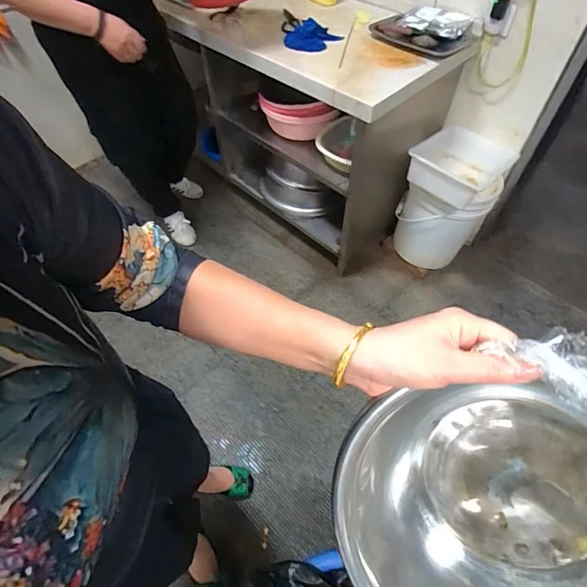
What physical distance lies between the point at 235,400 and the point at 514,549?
3.676 feet

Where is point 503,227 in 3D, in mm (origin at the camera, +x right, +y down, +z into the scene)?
(983, -307, 1774)

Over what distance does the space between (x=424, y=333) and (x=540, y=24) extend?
1.32 metres

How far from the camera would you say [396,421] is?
0.40 m

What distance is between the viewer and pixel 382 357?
0.28m

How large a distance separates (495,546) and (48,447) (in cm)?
40.5

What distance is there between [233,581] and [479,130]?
172.8 cm

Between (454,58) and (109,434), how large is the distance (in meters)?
1.36

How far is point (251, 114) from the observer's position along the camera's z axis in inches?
64.81

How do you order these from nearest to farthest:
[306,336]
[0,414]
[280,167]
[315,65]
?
[0,414] < [306,336] < [315,65] < [280,167]

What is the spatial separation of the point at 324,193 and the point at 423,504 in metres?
1.37

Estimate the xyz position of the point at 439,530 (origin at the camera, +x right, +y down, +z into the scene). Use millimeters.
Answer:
(147, 239, 382)

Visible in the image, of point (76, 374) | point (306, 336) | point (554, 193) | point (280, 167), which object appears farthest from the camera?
point (554, 193)

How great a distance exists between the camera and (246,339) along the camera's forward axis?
335 millimetres

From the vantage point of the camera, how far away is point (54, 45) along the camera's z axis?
3.866 feet

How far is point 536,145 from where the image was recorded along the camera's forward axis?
1.48m

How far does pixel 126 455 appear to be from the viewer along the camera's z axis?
0.827 feet

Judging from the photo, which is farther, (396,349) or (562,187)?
(562,187)

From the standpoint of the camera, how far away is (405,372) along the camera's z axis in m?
0.27

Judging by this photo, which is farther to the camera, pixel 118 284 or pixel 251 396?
pixel 251 396

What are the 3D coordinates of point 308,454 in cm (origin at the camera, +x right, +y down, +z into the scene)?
(5.2, 54.7, 128.7)

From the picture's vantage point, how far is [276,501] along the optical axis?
3.987ft

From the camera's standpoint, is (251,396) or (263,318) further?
(251,396)
